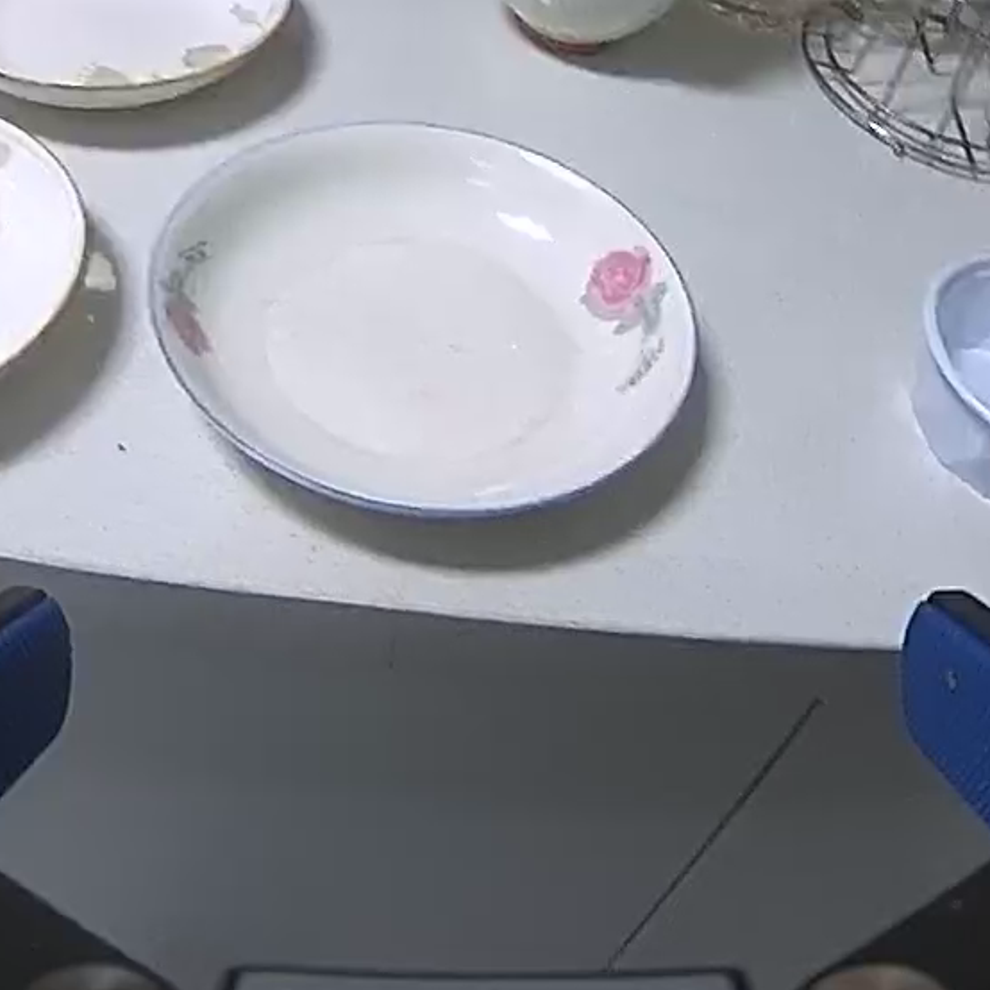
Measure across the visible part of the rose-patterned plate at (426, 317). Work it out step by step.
Real size ≈ 20.2 cm
Edge pixels: (149, 322), (697, 322)
Apparent size = 697 - 149 = 548 px
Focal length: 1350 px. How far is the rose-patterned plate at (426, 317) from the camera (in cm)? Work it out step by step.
Depth = focal length · real size / apparent size = 1350 · 20.2 / 548 = 49.8 cm
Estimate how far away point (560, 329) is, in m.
0.528
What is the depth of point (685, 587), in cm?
45.8
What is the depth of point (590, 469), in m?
0.458
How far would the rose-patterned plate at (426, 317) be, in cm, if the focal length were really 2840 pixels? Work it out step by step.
Depth = focal length · real size / apparent size = 2840 · 20.2 / 548 = 104.7 cm
